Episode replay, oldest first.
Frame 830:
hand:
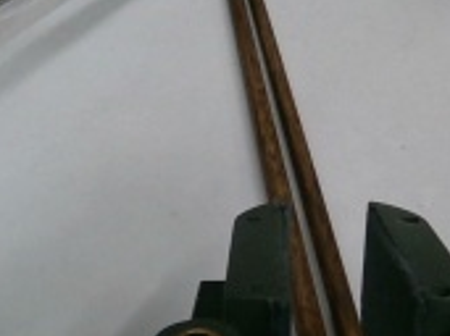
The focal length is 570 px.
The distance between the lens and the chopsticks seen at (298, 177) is 16.1 centimeters.
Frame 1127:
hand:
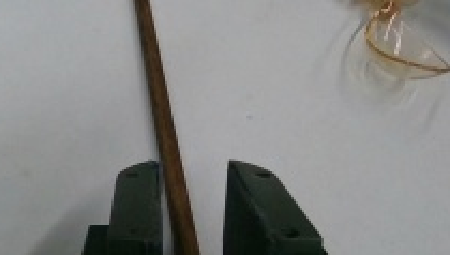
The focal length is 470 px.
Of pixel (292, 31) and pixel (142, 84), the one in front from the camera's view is pixel (142, 84).
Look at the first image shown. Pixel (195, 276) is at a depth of 14.2 centimeters.
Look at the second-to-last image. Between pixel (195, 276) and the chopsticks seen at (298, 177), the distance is 4.2 centimeters.
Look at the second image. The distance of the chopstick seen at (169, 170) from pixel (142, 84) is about 3.3 centimeters.
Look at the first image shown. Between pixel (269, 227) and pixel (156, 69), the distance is 10.8 centimeters.
